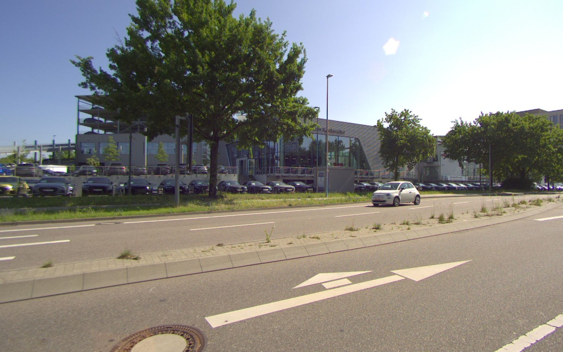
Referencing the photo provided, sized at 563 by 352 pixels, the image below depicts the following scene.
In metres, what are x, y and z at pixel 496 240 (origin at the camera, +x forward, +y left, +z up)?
(7.11, -5.12, -1.48)

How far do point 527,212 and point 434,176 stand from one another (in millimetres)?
60868

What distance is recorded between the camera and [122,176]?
117ft

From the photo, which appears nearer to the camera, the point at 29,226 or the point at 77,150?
the point at 29,226

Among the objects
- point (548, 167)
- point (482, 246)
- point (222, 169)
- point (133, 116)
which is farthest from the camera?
point (548, 167)

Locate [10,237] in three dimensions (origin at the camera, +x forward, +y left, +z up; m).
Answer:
(7.77, 6.83, -1.49)

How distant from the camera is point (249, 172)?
50522 millimetres

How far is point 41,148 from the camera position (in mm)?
70328

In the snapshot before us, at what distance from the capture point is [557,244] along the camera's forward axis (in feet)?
22.0

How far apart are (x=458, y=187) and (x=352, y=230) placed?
38.6 meters

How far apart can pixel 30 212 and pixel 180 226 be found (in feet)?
24.2

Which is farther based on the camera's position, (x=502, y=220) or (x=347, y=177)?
(x=347, y=177)

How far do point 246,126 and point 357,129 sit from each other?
3576 cm

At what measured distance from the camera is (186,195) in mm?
21528

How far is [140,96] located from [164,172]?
24.6 m

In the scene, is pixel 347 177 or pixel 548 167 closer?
pixel 347 177

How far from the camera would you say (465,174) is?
2897 inches

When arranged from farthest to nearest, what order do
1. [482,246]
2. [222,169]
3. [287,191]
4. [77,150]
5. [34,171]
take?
[77,150] > [222,169] > [34,171] > [287,191] > [482,246]

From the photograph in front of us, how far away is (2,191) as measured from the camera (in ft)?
62.0

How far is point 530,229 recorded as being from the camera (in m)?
8.78

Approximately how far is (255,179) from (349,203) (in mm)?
31694

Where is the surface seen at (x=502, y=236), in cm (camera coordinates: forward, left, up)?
(747, -554, -147)

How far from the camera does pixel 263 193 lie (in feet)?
81.0
